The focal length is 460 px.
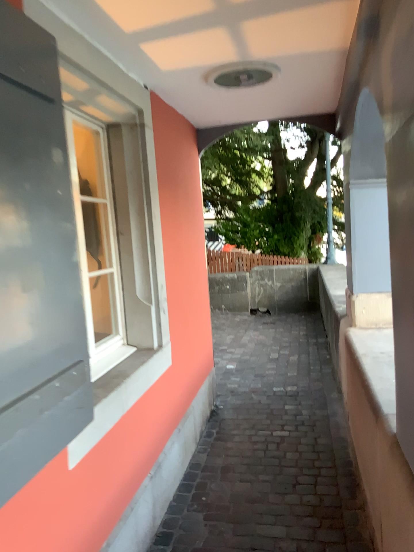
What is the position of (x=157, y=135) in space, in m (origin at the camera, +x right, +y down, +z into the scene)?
(-0.29, -0.79, 2.70)

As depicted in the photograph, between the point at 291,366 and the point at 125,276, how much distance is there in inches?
99.9

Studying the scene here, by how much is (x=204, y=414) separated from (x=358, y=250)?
5.24 feet

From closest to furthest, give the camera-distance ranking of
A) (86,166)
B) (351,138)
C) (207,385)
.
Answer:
(86,166) < (351,138) < (207,385)

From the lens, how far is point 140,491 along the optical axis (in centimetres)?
204

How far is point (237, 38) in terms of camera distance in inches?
75.8

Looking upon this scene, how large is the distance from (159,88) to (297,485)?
7.49 ft

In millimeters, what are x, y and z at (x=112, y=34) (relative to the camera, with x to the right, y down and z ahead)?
(-374, -936, 1823)

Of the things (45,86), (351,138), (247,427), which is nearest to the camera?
(45,86)

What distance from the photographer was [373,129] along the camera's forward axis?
8.63ft

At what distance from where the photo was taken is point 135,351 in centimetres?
228

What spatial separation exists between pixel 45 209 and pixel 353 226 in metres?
2.36

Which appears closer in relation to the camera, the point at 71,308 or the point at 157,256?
the point at 71,308

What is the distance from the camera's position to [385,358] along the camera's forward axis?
6.38 ft

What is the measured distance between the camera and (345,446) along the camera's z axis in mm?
2777

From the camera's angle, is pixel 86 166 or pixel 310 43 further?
pixel 86 166

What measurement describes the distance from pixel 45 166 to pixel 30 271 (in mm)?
321

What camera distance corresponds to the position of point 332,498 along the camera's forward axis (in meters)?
2.29

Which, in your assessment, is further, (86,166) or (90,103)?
(86,166)

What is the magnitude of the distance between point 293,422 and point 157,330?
4.41 feet

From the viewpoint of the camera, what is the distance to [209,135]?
3.66 meters

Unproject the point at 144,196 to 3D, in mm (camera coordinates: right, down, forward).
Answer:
(-325, -389, 2420)

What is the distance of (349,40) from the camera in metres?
1.89
